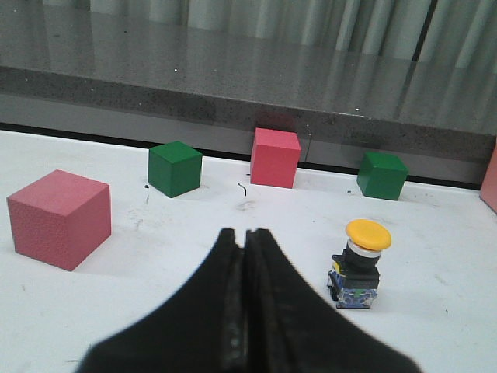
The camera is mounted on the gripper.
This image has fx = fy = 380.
Query: Suppose the image were accidentally flipped horizontally. Would the green cube seen at (175, 163) then show up to the right or left of the pink cube seen at (59, 214)?
Result: left
Query: Suppose a half-photo thumbnail must include the pink cube seen at (59, 214). Which half, left or right, should it show?
Result: left
